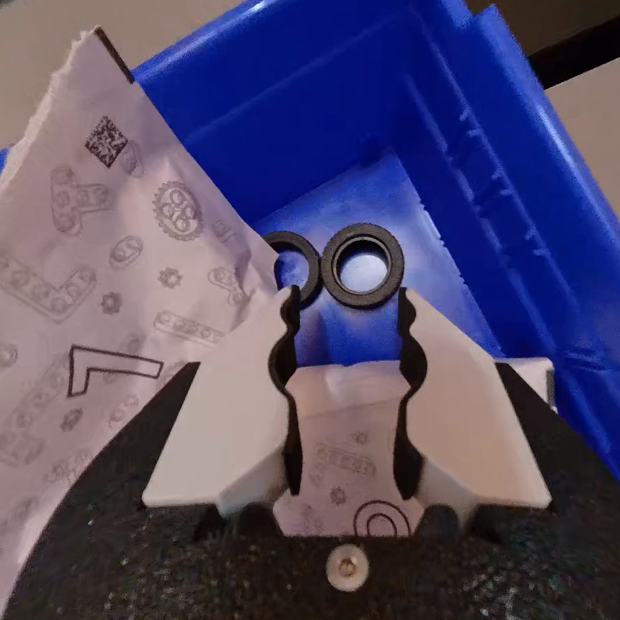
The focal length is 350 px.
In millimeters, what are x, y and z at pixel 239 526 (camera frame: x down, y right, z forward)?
(40, -12, 64)

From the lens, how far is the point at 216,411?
8.1 cm

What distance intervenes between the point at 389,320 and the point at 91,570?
0.16m

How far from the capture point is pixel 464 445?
0.222 ft

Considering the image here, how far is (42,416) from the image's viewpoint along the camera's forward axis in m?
0.11

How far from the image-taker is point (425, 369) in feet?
0.29

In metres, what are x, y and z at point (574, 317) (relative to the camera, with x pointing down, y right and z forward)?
(0.003, 0.092, 0.111)

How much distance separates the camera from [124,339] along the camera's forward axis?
0.421 ft

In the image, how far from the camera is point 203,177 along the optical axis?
14.6cm

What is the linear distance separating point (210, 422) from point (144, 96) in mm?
98

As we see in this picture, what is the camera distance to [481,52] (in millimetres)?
99

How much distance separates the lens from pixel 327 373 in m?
0.17

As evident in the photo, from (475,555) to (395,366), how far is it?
11.3 centimetres

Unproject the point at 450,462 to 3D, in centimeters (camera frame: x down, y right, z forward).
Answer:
(3.0, 2.8, 6.4)

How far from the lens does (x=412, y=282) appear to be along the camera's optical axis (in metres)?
0.19

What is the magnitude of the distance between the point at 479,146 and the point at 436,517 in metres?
0.12

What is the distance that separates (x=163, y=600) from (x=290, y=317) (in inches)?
3.34
